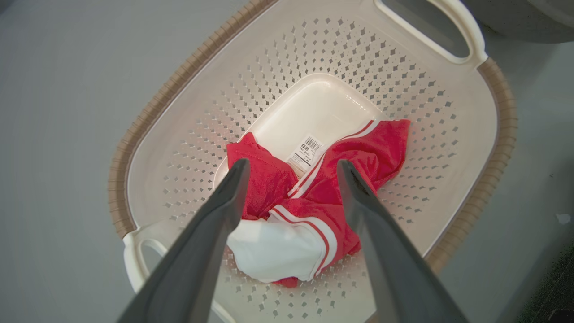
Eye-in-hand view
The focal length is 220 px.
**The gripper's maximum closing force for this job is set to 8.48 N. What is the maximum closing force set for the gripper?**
The maximum closing force is set to 8.48 N.

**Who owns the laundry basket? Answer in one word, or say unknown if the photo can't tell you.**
Unknown

**Distance of the spot at (180, 255) from the lens? No need to be exact. Write numbers in words.**
Six centimetres

**depth of the spot at (476, 281)
No need to be exact. Write numbers in words.**
Thirty centimetres

**Give the depth of the paper label at (305, 151) relative to the camera. No need to be exact. Write numbers in words.**
Thirty-two centimetres

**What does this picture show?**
It shows a robot gripper's dark fingers above a pale plastic basket holding red and white cloth.

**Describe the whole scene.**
A pale plastic basket with small holes, a tan rim and handles sits on a grey floor, seen from above. Inside it are red and white pieces of fabric and a printed label on the bottom. Two dark gripper fingers reach into the view from the lower edge.

